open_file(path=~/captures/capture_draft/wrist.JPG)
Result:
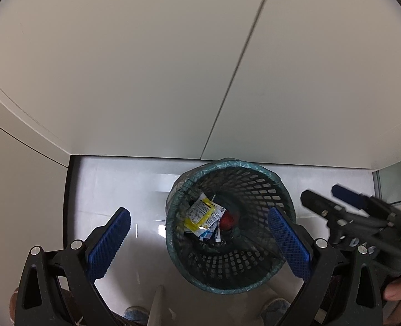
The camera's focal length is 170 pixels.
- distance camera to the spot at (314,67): 151mm
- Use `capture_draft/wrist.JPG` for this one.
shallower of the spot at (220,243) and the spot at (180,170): The spot at (220,243)
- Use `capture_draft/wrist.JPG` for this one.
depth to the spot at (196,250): 433mm
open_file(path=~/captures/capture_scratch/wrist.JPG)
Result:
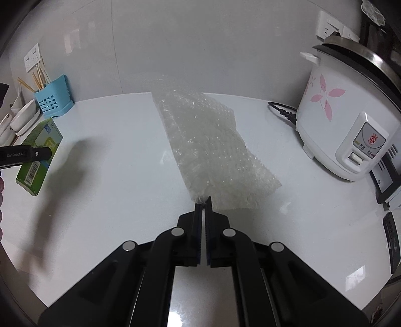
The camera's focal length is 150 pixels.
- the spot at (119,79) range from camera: 345mm
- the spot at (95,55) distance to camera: 271mm
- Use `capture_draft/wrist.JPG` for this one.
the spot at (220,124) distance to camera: 311mm
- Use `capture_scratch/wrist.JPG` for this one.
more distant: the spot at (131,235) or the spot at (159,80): The spot at (159,80)
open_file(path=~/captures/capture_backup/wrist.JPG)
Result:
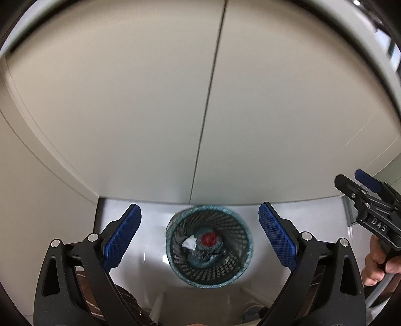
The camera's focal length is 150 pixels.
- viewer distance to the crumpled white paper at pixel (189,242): 621mm
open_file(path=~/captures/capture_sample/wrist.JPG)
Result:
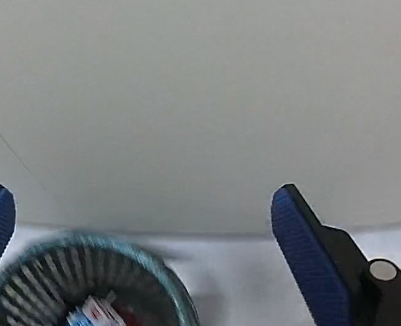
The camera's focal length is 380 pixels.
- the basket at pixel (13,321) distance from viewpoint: 476mm
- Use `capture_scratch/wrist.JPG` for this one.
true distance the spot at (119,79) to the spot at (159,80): 123mm
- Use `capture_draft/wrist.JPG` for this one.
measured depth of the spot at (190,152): 448mm
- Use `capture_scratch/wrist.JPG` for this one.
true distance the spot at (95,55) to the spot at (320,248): 647mm
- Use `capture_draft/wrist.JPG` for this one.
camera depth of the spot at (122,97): 227mm
